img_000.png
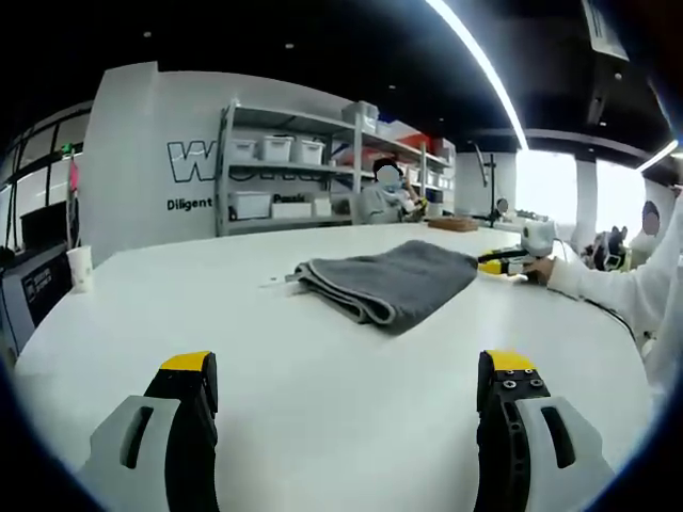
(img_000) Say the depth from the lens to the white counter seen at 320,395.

about 14 cm

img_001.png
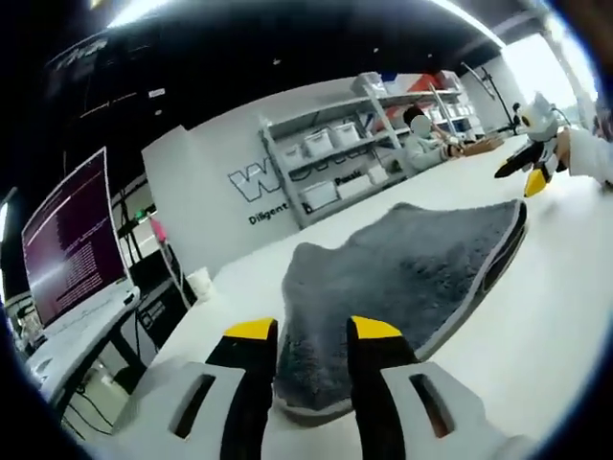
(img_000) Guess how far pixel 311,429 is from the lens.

about 11 cm

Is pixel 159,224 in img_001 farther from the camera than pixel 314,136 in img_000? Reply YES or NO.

NO

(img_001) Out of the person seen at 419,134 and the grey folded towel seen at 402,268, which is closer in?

the grey folded towel

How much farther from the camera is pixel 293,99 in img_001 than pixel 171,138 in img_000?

101 cm

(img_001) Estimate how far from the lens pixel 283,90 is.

about 260 cm

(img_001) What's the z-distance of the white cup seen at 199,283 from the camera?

about 51 cm

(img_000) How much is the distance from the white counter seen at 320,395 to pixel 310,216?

about 255 cm

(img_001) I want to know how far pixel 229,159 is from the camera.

about 248 cm

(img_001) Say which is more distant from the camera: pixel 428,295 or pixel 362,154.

pixel 362,154

